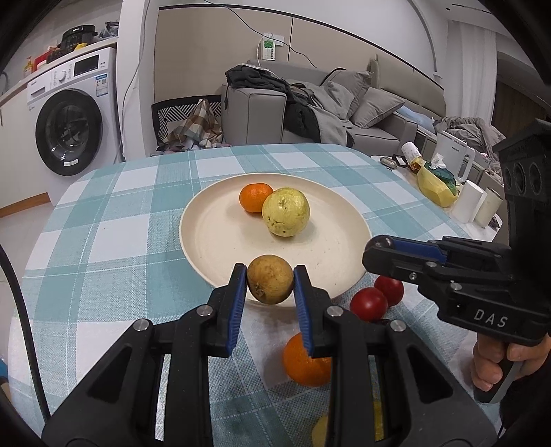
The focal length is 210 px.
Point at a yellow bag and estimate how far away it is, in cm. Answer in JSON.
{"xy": [431, 185], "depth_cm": 52.1}
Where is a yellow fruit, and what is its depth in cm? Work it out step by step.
Pixel: (286, 210)
Endpoints: (275, 190), (297, 234)
Size in the image = √((297 - 275)² + (234 - 190)²) = 49 px
Physical size ≈ 4.8 cm
Depth = focal length × physical size / size in the image = 210 × 4.8 / 49 = 20.6 cm
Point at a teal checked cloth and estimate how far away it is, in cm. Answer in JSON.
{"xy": [107, 263], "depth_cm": 16.9}
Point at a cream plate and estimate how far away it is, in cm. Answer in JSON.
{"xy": [220, 235], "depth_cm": 21.8}
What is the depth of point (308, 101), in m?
1.078
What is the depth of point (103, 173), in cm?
31.4
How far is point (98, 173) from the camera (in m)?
0.314
